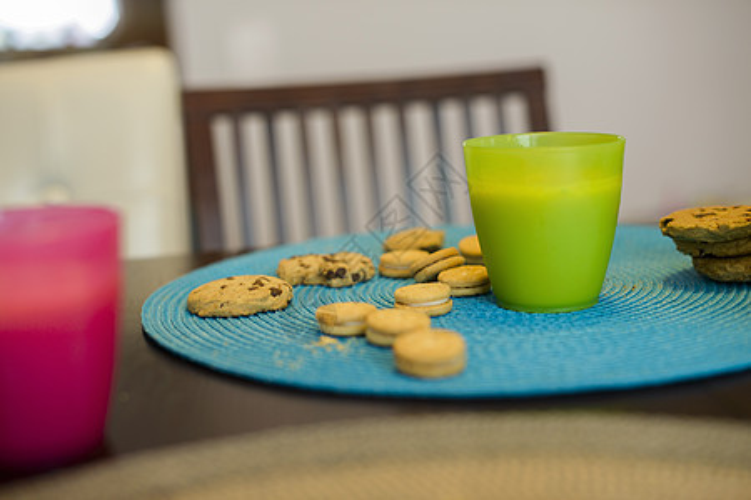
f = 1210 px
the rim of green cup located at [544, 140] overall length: 8.8 cm
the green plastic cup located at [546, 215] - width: 9.0 cm
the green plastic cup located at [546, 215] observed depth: 59.7 cm
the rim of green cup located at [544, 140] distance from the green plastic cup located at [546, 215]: 7.7 cm
